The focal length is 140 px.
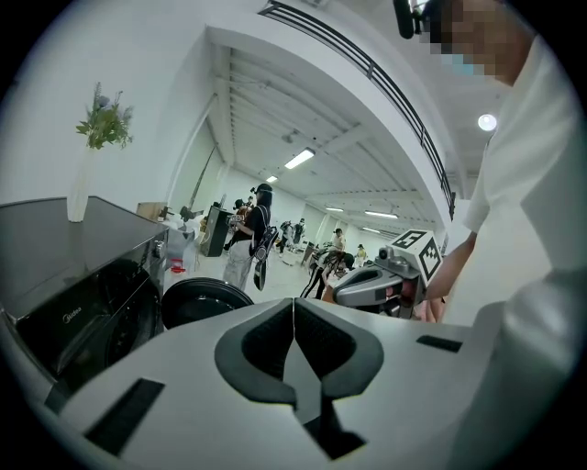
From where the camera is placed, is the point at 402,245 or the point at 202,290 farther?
the point at 202,290

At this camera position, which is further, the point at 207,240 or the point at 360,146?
the point at 207,240

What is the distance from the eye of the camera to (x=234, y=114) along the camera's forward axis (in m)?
2.074

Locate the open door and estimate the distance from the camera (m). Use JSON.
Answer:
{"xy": [204, 300], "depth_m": 0.507}

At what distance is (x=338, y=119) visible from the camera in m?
1.556

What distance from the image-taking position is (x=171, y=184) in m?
1.456

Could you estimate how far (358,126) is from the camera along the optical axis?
1484 mm

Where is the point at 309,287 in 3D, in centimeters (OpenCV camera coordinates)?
(27.2, 90.4, 218.9)

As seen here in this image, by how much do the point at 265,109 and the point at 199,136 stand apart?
136.8 cm

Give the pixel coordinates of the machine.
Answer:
(86, 298)

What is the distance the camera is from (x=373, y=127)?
3.912 feet

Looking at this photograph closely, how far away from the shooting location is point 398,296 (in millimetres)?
168

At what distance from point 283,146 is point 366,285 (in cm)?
330.7

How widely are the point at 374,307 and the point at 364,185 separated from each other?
3582 mm

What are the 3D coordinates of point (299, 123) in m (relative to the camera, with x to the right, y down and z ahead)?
(0.104, -1.793, 1.918)

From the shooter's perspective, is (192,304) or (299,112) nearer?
(192,304)

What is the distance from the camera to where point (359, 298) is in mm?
167

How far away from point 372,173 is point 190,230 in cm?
325.9

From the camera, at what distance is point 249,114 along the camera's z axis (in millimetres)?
1990
